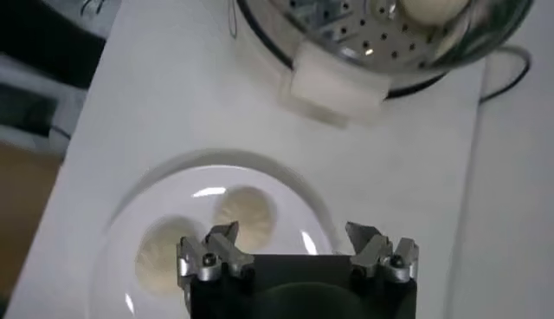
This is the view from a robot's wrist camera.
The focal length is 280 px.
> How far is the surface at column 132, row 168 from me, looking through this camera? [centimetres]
Around 36.6 cm.
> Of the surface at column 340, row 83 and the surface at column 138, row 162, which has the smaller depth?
The surface at column 340, row 83.
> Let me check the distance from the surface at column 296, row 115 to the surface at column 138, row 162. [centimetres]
Around 22.3 cm.
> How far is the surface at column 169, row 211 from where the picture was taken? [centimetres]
Around 35.5 cm.
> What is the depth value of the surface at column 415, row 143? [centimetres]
Around 43.6 cm.
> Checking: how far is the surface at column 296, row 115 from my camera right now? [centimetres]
Around 40.9 cm.
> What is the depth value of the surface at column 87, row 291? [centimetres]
Around 34.3 cm.
